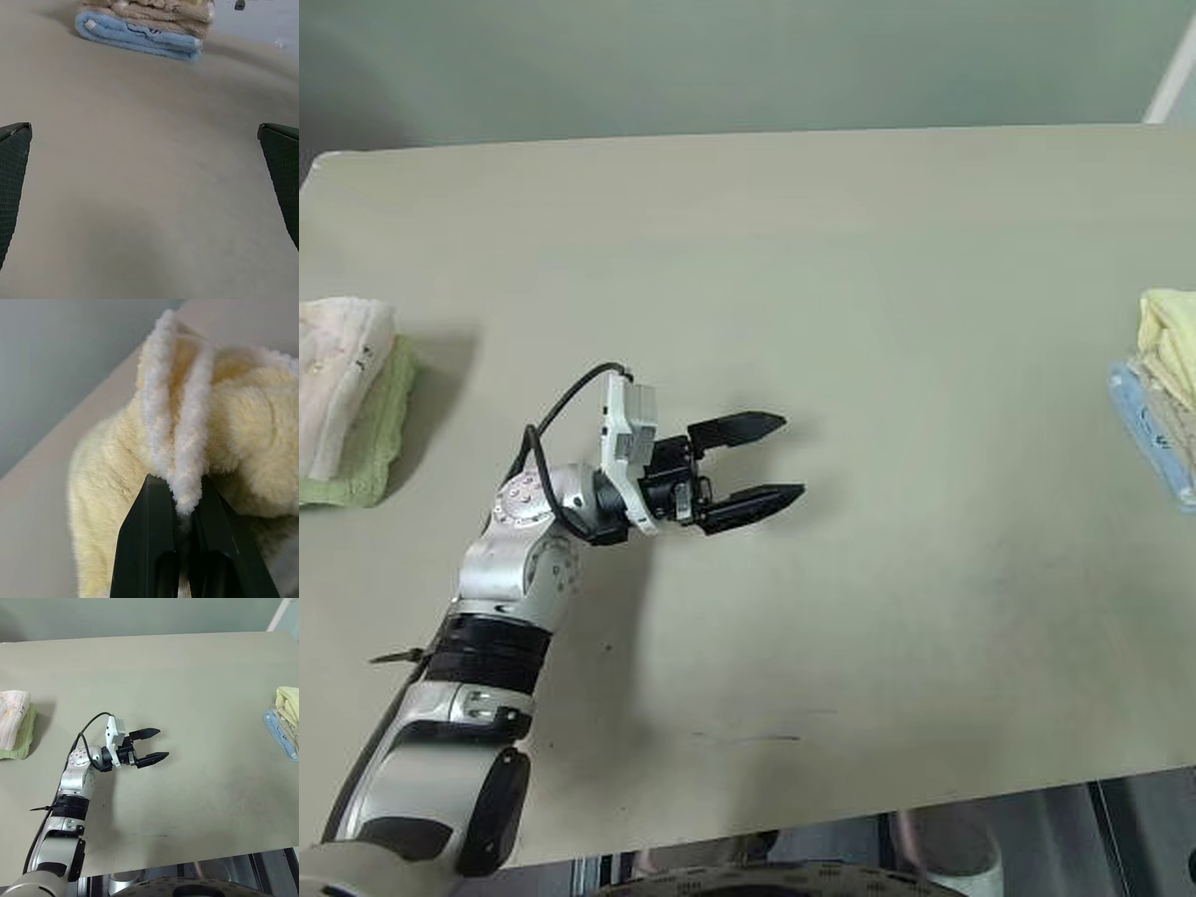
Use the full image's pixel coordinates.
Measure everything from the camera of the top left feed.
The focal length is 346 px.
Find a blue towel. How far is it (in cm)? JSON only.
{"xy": [134, 38], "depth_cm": 39.1}
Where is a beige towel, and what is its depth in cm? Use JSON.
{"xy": [154, 9], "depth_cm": 38.3}
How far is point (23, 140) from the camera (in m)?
0.097
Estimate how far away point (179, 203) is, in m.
0.175
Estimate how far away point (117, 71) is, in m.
0.331
